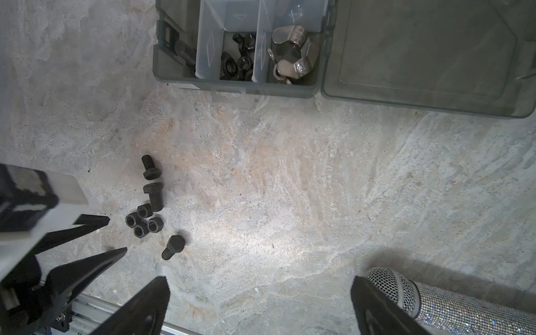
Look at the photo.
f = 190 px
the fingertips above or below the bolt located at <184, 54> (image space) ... below
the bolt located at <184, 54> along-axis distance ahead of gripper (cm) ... 23.1
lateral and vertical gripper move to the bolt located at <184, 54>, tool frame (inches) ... 3.7 to the left, 4.5 up
